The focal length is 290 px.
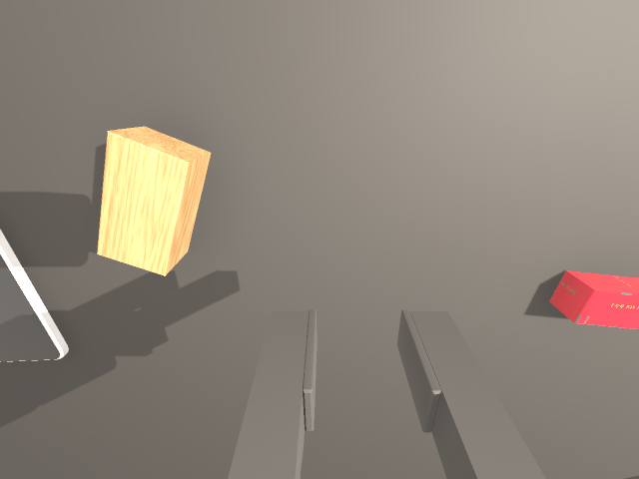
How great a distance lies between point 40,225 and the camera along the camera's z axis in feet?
0.655

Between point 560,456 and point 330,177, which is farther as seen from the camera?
point 560,456

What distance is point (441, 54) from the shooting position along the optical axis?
6.10 inches

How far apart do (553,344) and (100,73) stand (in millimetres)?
374

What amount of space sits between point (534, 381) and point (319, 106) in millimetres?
297

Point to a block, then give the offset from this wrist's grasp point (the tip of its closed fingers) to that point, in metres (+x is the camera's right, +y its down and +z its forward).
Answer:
(149, 198), offset (-0.104, -0.050, 0.062)

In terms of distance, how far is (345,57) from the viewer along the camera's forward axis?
156 millimetres

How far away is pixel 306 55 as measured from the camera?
156mm

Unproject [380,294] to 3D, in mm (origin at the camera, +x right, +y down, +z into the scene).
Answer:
(47, 43, 222)

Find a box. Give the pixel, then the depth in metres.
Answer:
(598, 299), 0.190 metres

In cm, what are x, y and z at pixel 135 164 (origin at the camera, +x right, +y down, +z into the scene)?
(-9.4, -3.8, 14.7)

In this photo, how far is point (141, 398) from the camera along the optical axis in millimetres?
275

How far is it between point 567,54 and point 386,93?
9.6cm

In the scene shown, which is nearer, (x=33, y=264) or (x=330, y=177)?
(x=330, y=177)

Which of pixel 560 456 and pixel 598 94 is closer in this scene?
pixel 598 94

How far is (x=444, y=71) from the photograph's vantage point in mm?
158

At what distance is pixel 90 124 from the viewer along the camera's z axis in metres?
0.172

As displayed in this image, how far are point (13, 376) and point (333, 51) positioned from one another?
38.2 cm

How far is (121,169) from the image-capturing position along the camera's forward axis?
0.148 meters
